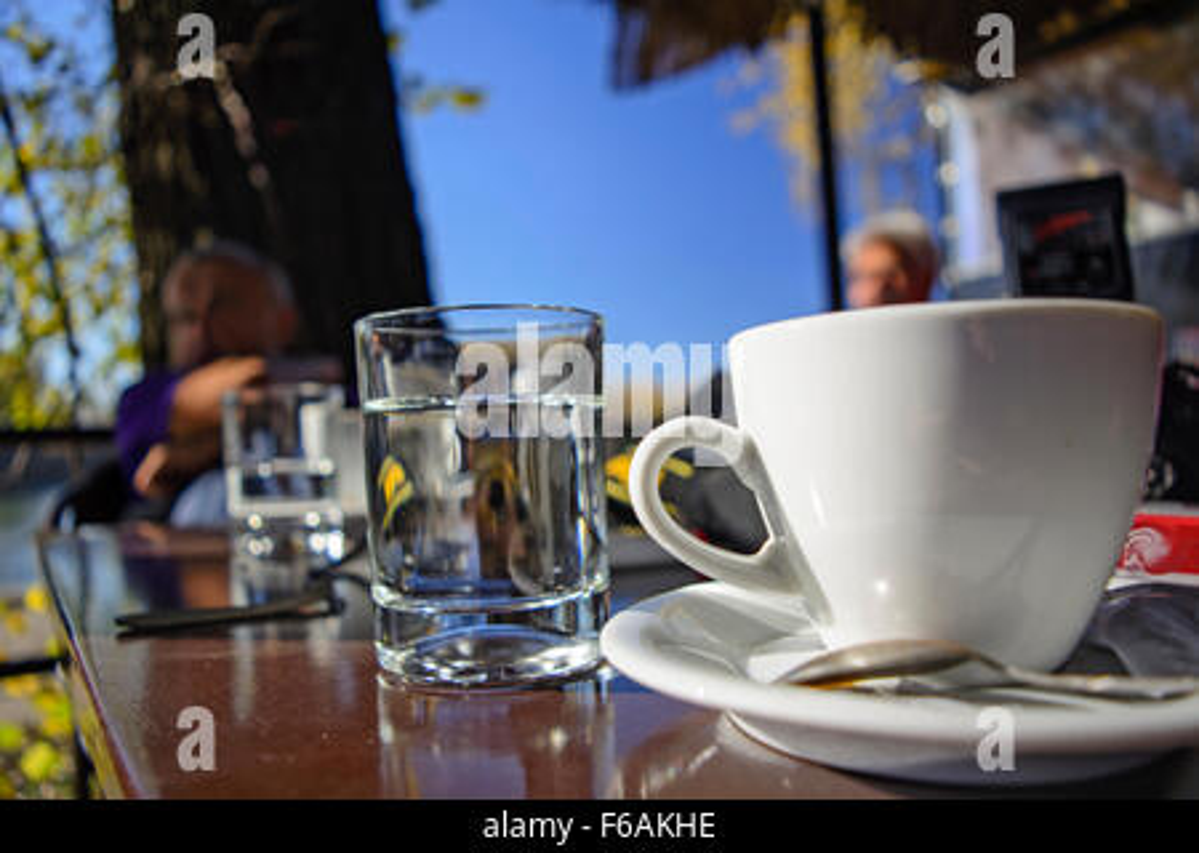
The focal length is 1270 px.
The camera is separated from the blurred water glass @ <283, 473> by 53.7 centimetres.
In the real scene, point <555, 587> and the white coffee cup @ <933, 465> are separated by 10.1 centimetres, point to point.
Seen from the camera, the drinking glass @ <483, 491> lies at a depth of 32.5 centimetres.
